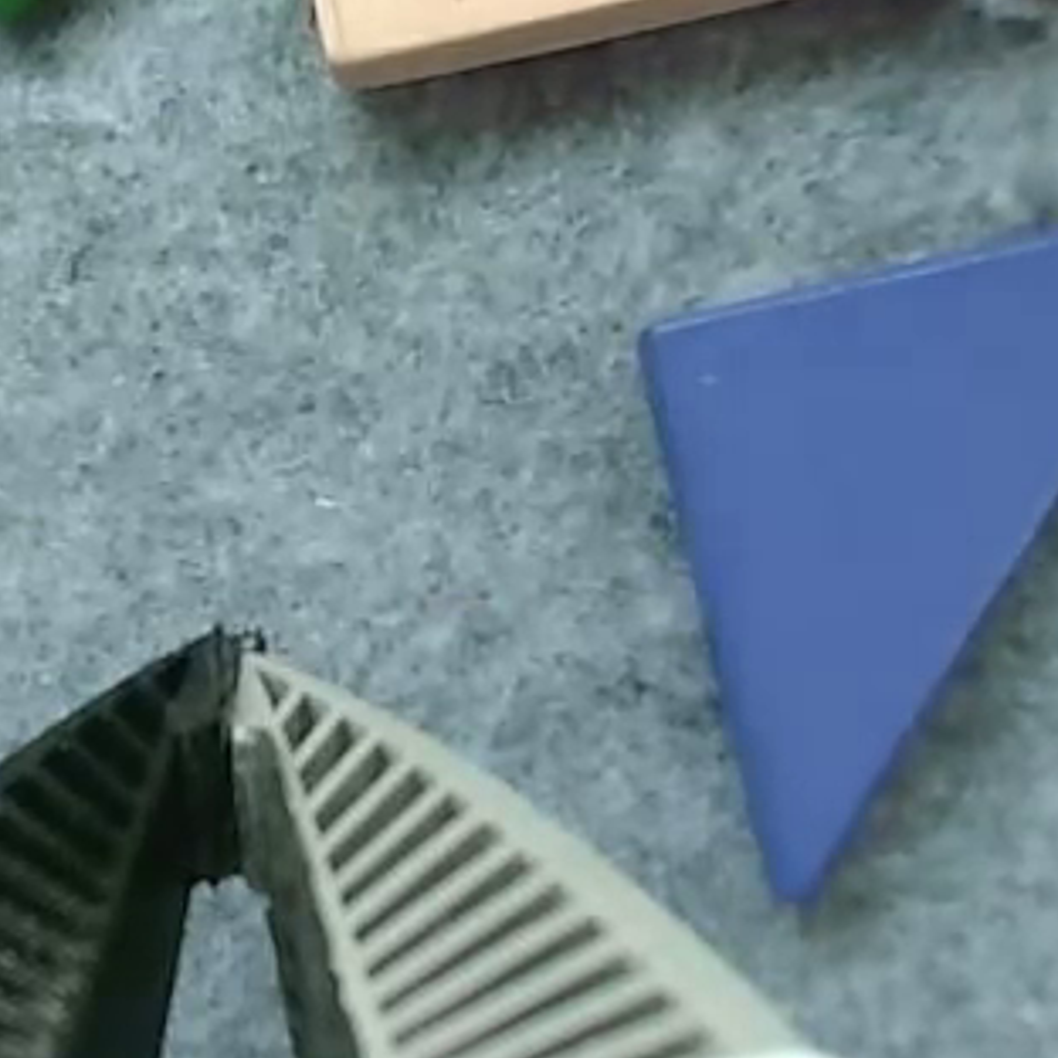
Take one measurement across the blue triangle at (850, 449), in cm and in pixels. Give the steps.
Real size ≈ 3.2 cm
Edge pixels: (654, 327), (1020, 555)
Apparent size = √((1020 - 654)² + (555 - 327)²) = 431 px
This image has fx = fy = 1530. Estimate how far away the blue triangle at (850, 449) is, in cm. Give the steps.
Depth = focal length × real size / apparent size = 1530 × 3.2 / 431 = 11.4 cm
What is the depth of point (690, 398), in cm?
12.1
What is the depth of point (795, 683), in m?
0.12
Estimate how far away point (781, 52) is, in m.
0.13
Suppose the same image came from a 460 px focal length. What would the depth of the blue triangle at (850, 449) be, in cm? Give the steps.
Depth = focal length × real size / apparent size = 460 × 3.2 / 431 = 3.4 cm
